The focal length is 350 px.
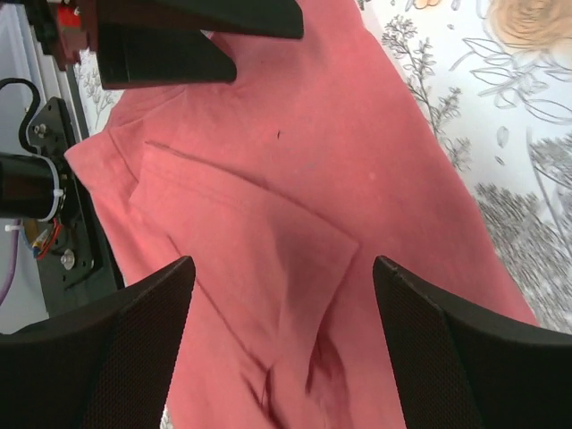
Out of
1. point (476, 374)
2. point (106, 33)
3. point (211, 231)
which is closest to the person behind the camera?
point (476, 374)

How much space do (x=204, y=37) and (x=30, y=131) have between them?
0.981 feet

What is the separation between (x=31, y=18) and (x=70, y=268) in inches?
10.74

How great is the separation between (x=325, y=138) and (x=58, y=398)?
0.169 m

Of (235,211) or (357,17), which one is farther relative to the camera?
(235,211)

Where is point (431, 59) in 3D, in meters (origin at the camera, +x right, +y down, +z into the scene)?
(0.075, -0.082, 0.180)

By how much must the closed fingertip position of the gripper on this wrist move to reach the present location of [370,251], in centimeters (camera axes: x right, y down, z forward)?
(4.6, -0.1, 3.9)

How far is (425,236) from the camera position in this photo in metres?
0.177

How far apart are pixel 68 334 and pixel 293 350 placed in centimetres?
15.9

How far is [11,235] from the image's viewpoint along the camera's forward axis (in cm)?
41.9

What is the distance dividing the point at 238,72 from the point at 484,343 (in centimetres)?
21.4

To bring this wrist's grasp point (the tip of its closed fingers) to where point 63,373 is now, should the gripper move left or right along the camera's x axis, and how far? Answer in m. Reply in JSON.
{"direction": "left", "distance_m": 0.039}

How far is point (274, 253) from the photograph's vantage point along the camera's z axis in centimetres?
21.3

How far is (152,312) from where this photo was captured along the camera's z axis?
0.102m

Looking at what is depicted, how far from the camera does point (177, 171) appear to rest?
263mm

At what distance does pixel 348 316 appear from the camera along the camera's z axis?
198 mm

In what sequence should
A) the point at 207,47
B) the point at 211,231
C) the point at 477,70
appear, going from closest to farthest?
the point at 477,70
the point at 207,47
the point at 211,231

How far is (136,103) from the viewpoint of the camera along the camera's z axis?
0.947ft

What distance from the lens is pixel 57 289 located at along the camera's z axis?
1.199 feet

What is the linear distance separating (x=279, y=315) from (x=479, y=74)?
0.169m

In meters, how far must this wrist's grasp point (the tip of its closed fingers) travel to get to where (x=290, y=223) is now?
0.060

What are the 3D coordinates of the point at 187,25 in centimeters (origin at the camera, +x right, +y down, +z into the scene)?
(-3.5, -6.9, 12.4)

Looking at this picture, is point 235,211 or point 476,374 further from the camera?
point 235,211

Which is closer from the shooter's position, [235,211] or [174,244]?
[235,211]

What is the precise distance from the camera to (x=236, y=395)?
23.6 cm

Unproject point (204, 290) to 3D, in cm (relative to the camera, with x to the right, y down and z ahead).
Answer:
(-6.0, 5.3, 25.6)

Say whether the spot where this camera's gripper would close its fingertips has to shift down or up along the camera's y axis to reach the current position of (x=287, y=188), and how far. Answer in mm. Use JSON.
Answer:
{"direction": "up", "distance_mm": 37}
